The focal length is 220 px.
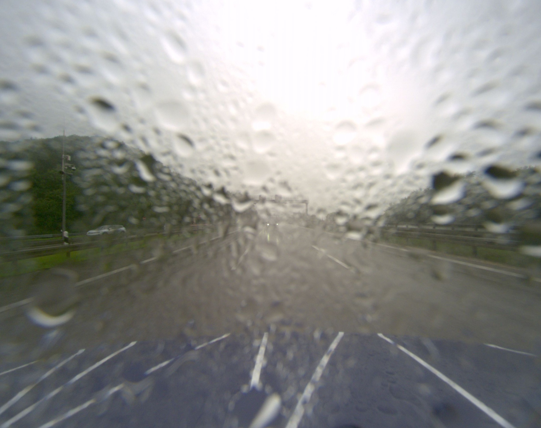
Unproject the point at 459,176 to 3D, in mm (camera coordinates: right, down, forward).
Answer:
(51095, -9966, 61086)

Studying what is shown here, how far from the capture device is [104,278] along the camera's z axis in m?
6.70

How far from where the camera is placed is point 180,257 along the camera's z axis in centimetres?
1045

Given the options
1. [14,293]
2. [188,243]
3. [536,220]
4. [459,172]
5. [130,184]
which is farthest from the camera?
[130,184]

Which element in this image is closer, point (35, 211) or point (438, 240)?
point (438, 240)

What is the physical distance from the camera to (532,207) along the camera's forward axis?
36852mm

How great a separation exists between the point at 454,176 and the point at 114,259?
7820 cm

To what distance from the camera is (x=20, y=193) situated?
52082 millimetres

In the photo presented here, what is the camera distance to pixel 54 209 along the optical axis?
55.1 meters

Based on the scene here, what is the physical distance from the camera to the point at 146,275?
7.00m

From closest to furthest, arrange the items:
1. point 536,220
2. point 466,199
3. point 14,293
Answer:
point 14,293 < point 536,220 < point 466,199

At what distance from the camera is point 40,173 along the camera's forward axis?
6962 centimetres

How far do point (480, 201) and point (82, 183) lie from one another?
325ft

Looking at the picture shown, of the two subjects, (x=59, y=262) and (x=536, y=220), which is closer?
(x=59, y=262)

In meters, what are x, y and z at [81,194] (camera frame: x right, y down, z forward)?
(-55.85, -5.81, 64.48)

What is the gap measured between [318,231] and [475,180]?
145ft

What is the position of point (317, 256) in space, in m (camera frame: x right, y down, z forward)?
(2.07, 1.88, 9.77)

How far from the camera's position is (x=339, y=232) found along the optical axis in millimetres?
23658

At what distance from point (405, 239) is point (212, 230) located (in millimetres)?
28258

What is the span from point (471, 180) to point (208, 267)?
6247 cm

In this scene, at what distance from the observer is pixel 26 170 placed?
66.5 m

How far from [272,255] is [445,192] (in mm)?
59390

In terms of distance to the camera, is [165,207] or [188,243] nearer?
[188,243]
